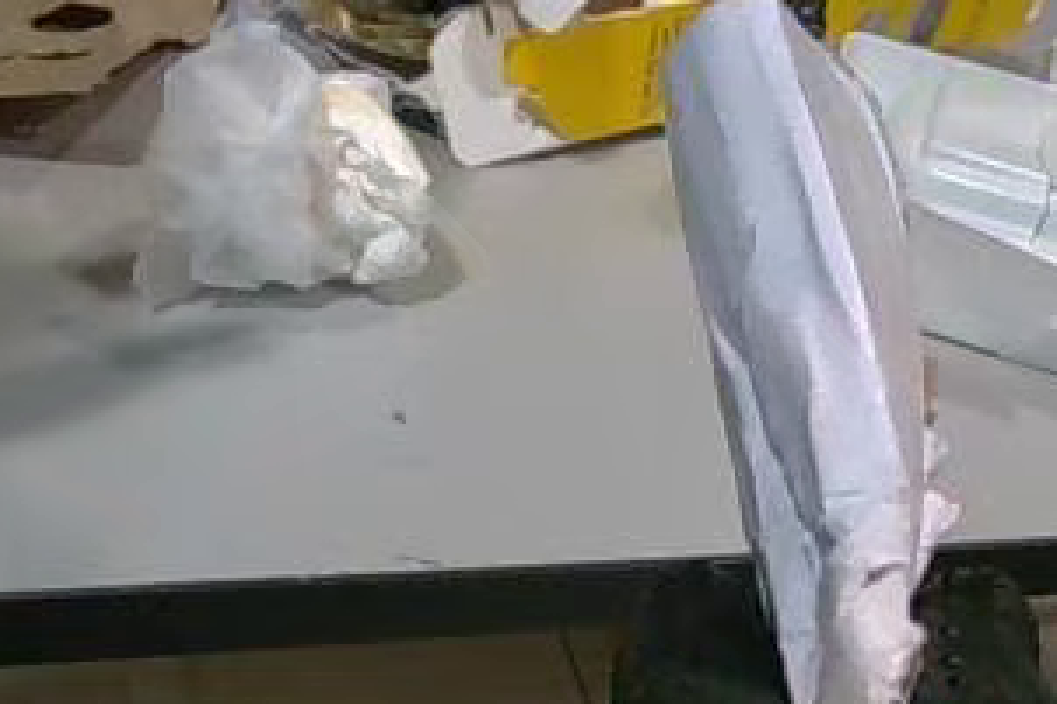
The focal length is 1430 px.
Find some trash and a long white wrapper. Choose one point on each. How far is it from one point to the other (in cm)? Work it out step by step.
Trash: at (288, 183), depth ≈ 26.6 cm
Long white wrapper: at (789, 183), depth ≈ 9.0 cm
Offset in the image plane ≈ 9.4 cm
Depth offset = 26.6 - 9.0 = 17.6 cm
Distance = √(offset in the image plane² + depth offset²) = √(9.4² + 17.6²) = 20.0 cm
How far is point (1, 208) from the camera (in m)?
0.289
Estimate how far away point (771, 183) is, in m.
0.090
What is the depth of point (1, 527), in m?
0.223
